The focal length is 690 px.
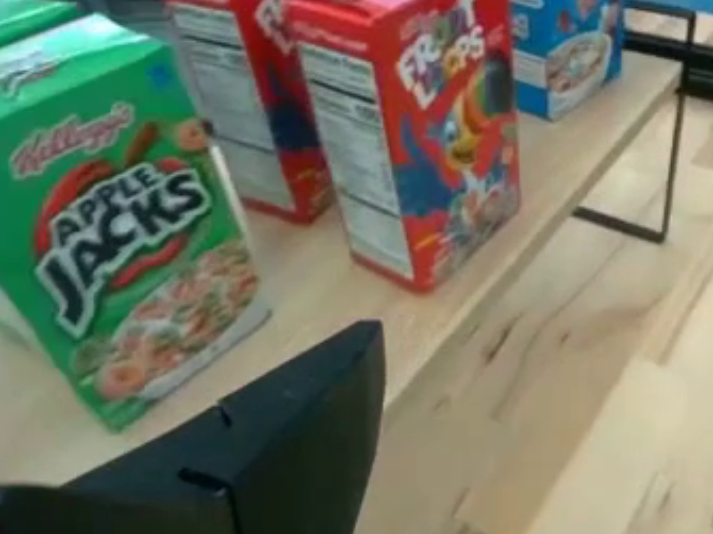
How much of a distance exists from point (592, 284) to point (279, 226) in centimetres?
24.8

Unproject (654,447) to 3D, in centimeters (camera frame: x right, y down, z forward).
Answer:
(17.0, 10.5, 37.7)

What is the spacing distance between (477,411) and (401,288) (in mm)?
158

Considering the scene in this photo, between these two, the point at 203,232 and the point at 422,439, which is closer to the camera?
the point at 203,232

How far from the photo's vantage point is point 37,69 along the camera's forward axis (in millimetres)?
210

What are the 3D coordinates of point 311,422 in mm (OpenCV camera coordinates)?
(-5, 17, 80)

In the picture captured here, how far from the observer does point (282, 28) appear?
28.6 cm

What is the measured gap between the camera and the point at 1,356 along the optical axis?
313 millimetres

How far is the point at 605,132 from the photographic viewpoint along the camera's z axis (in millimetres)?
354

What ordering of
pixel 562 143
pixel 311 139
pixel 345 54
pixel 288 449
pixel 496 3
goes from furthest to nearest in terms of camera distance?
1. pixel 562 143
2. pixel 311 139
3. pixel 496 3
4. pixel 345 54
5. pixel 288 449

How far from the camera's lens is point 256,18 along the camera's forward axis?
275 mm

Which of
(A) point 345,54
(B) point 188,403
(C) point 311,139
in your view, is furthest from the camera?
(C) point 311,139

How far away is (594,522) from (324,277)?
196 mm

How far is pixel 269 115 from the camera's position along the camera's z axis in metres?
0.299

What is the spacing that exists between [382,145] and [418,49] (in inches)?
1.42

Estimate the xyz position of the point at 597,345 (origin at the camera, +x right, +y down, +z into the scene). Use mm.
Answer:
(159, 53, 440)

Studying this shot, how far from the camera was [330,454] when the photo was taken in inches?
3.39

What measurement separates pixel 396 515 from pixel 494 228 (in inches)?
6.90

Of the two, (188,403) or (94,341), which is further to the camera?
(188,403)

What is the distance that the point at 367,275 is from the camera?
0.309 metres

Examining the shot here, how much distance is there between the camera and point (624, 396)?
1.333 feet

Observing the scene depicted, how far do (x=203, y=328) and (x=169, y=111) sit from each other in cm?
8.8

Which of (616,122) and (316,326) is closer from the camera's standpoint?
(316,326)
